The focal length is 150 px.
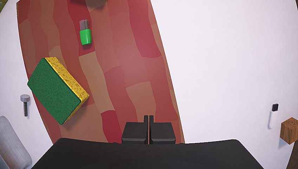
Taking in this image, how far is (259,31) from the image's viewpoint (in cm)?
19.1

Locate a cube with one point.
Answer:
(289,130)

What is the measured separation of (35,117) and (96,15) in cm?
21.6

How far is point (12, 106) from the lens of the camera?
0.233 meters

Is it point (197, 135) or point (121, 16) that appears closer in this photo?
point (121, 16)

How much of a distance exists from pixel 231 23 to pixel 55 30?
269mm

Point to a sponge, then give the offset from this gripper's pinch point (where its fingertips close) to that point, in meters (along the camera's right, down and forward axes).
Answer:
(57, 89), offset (-0.124, -0.026, 0.056)

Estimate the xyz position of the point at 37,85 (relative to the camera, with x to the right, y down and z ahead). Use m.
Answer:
(-0.162, 0.001, 0.183)

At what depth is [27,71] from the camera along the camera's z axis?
0.216 m

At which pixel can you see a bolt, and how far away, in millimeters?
[25, 99], 210 millimeters

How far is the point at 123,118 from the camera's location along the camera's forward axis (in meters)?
0.225

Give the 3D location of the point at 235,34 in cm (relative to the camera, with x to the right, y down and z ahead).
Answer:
(12.7, -7.3, 19.5)

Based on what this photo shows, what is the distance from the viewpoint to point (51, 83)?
182mm

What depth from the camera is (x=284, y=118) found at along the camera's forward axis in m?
0.218

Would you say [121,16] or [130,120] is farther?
[130,120]

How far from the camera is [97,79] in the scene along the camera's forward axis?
21.4 cm

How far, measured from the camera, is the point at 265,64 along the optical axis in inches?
7.90

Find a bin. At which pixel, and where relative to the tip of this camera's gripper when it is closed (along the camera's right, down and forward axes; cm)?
[12,148], offset (-29.3, 10.3, 9.1)

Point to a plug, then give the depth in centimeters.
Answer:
(85, 32), 19.0 centimeters

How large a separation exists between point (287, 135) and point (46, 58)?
43.3 centimetres

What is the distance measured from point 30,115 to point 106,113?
0.165 meters
